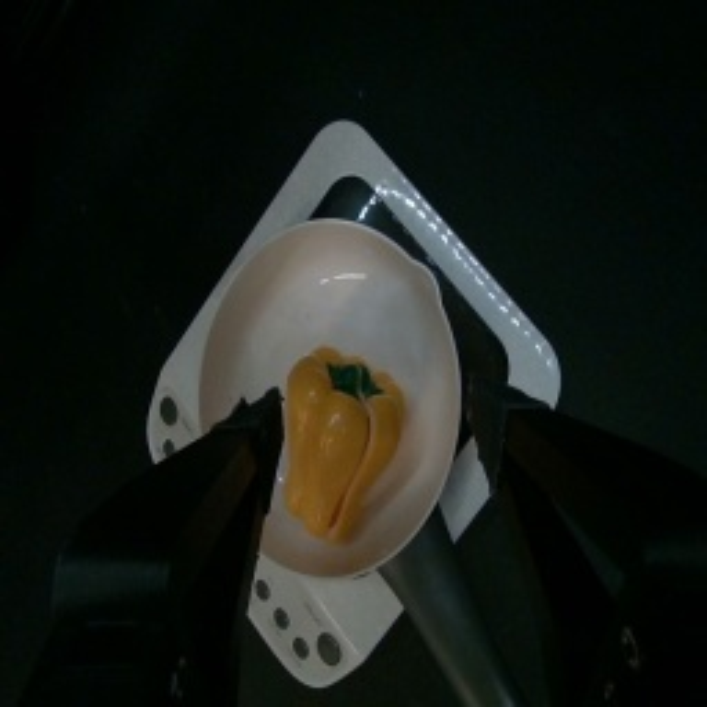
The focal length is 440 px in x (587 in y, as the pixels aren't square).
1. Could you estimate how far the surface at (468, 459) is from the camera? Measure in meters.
0.214 m
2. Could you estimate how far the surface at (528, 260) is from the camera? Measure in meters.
0.237 m
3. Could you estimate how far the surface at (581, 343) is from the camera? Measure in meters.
0.228 m
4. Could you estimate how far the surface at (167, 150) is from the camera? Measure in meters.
0.302 m
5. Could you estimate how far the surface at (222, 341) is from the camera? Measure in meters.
0.218 m
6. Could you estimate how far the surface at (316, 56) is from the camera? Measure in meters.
0.278 m
